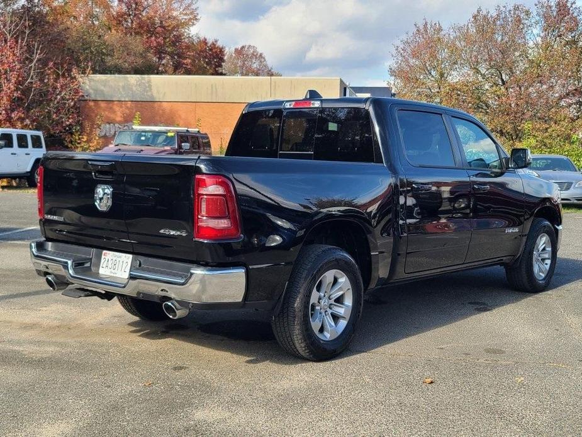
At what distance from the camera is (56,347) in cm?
486

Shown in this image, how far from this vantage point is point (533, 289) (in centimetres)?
705

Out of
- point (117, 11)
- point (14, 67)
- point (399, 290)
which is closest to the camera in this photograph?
point (399, 290)

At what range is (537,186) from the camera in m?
6.93

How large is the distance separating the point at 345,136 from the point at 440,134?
1.02m

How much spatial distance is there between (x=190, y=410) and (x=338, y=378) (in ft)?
3.50

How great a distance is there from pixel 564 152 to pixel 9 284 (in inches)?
815

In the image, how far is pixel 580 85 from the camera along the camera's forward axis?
82.3 ft

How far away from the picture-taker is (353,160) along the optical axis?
5352mm

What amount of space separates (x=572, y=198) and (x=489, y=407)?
14.4 meters

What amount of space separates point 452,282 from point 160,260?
450cm

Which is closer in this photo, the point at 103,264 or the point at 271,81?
the point at 103,264

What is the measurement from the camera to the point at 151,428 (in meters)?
3.43

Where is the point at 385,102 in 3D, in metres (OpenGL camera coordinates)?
(0.79, 0.98, -5.37)

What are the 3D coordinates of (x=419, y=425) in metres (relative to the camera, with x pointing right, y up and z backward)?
(0.70, -1.14, -3.51)

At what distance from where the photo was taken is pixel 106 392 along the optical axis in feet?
12.9

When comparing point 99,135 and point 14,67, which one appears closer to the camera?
point 14,67

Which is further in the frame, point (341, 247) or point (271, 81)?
point (271, 81)

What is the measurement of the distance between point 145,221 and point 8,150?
19269mm

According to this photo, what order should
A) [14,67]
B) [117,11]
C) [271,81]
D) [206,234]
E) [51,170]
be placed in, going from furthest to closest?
[117,11], [271,81], [14,67], [51,170], [206,234]

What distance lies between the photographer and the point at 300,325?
4387mm

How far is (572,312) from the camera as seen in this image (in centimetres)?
623

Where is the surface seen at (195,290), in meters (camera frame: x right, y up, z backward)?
(-0.59, -0.45, -3.95)
